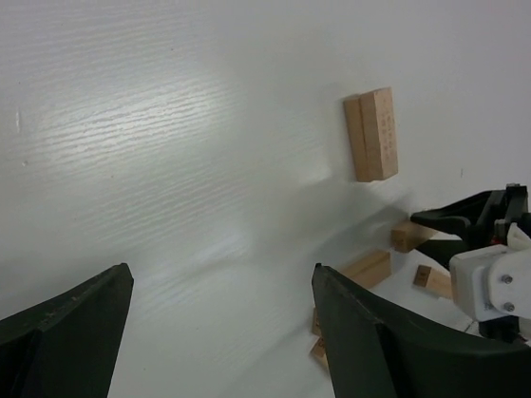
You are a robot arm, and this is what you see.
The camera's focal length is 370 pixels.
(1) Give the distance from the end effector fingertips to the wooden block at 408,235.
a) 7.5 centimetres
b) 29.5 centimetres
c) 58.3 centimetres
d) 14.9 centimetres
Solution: b)
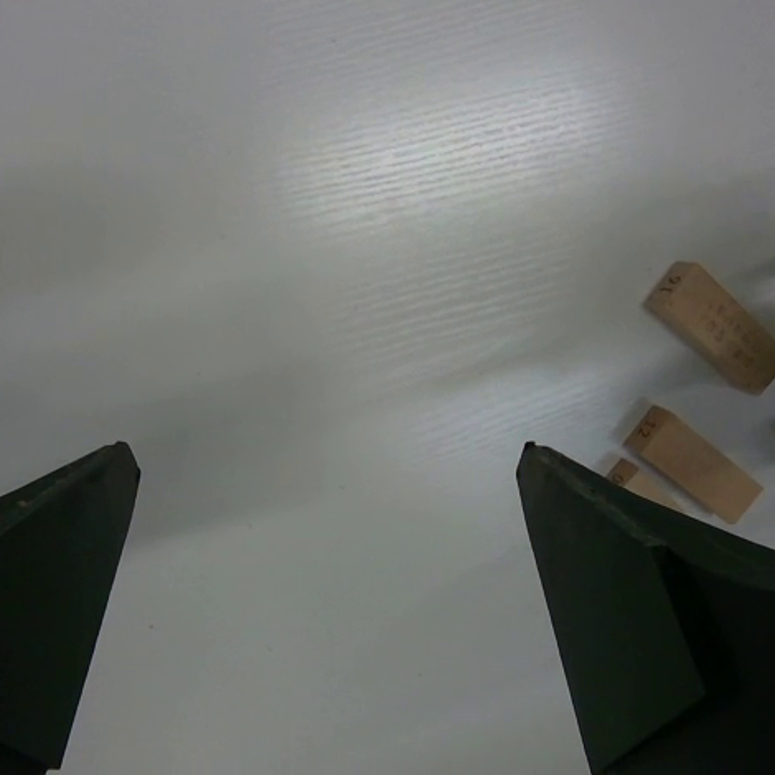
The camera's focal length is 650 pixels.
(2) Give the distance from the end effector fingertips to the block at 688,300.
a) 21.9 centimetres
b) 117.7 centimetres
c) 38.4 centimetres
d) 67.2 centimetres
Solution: a)
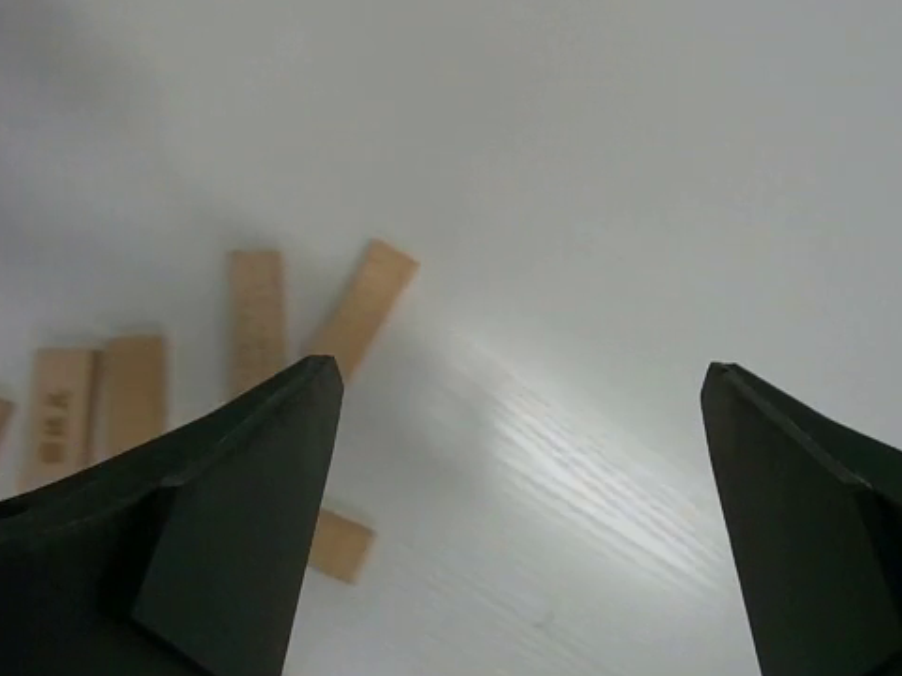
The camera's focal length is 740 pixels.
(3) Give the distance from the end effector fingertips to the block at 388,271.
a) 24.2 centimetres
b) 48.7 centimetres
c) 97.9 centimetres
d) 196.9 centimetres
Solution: a)
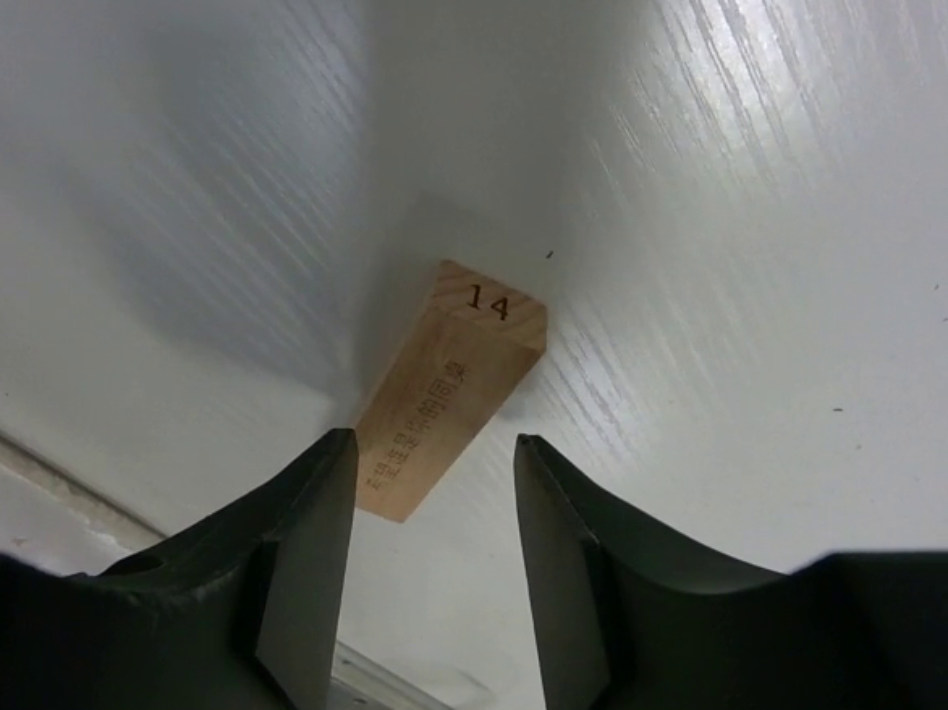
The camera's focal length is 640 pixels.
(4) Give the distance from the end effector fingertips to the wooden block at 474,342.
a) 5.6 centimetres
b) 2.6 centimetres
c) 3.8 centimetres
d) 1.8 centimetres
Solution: c)
